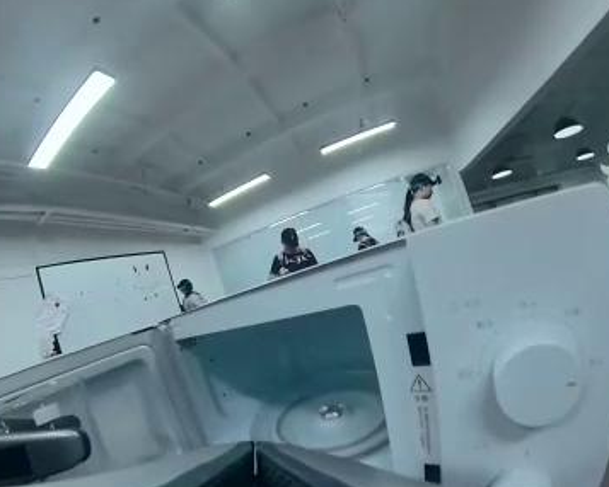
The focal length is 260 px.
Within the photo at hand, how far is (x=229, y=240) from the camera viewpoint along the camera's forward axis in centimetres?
578.4

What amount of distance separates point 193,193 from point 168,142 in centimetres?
157.4

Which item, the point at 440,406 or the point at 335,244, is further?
the point at 335,244

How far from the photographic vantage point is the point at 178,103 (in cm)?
329.5

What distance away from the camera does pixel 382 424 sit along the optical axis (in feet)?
0.874

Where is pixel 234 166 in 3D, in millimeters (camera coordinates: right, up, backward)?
(-1377, 1633, -5281)

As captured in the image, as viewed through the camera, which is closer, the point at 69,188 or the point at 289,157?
the point at 69,188

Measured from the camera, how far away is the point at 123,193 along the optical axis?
12.140ft

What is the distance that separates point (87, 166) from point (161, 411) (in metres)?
4.690

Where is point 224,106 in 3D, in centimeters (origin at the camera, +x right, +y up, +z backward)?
(-112.9, 214.7, -380.9)

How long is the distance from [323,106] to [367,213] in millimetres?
2117

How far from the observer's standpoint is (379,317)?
0.547 ft

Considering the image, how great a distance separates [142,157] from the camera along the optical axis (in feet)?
12.902

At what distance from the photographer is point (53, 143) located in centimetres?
168.6

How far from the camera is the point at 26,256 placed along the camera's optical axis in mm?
2202

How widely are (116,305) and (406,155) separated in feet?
17.461

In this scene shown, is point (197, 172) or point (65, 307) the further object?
point (197, 172)

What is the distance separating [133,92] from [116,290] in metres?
2.546

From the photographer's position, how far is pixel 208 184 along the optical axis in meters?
5.455

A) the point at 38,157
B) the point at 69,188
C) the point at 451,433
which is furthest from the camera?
the point at 69,188

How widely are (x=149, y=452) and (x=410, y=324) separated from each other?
1.202 feet

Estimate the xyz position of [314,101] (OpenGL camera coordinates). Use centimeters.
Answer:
(23.2, 249.7, -454.4)

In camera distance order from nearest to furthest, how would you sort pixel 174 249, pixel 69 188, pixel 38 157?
1. pixel 38 157
2. pixel 69 188
3. pixel 174 249
